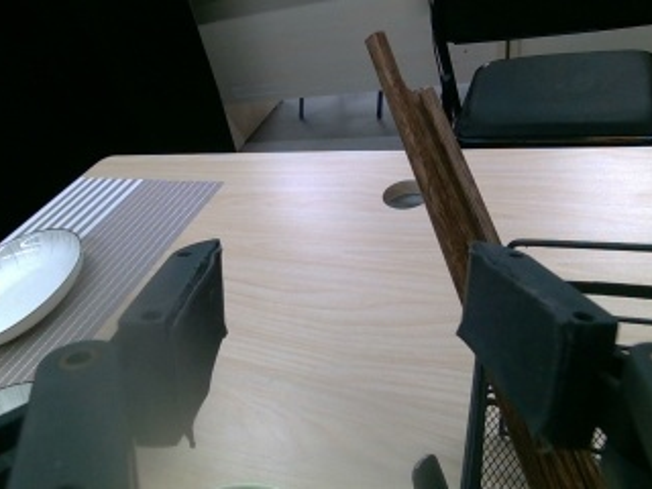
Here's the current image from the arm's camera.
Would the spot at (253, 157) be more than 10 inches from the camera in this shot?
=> yes
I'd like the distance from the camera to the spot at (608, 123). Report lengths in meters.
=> ~0.866 meters
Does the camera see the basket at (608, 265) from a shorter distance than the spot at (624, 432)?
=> no
